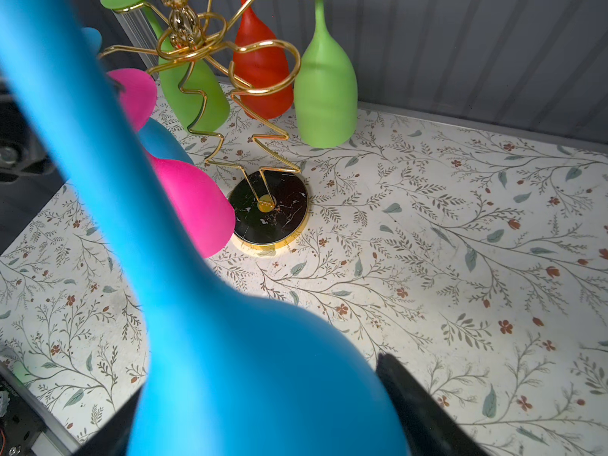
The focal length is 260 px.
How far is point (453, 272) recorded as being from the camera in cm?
39.7

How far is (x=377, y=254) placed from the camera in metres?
0.420

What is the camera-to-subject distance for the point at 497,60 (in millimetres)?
440

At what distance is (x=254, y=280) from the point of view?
1.386 ft

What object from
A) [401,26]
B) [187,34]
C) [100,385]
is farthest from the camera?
[401,26]

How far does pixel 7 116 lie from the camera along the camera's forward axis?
93 mm

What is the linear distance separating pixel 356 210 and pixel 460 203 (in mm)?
167

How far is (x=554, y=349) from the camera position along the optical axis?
346mm

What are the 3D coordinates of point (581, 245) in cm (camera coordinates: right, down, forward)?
(38.9, 2.3, 39.6)

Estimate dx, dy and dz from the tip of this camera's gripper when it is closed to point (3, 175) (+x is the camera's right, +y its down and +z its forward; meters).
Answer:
(-0.137, -0.072, 0.016)

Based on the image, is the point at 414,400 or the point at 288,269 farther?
the point at 288,269

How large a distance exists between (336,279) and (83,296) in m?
0.459

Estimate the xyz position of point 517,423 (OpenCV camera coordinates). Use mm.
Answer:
(242, 209, 319)

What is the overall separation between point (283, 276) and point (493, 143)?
436 mm

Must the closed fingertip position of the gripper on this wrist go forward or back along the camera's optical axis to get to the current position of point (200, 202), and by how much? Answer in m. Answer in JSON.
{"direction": "forward", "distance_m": 0.156}

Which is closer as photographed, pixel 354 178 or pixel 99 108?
pixel 99 108

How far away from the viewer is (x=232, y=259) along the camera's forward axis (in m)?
0.442

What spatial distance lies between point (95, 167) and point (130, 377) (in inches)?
18.51

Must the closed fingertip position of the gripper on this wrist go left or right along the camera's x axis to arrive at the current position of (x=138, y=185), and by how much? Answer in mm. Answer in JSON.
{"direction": "left", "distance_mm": 17}

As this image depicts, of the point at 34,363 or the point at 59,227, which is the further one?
the point at 59,227

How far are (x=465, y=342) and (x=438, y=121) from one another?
0.380 metres

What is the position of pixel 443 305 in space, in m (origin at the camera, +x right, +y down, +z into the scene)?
(0.194, 0.102, 0.379)

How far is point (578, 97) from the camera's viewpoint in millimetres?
443

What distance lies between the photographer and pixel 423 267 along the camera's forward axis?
15.89 inches

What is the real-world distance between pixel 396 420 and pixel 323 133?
298 millimetres

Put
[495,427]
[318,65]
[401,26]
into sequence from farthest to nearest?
1. [401,26]
2. [495,427]
3. [318,65]

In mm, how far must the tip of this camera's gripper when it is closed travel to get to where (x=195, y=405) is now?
54
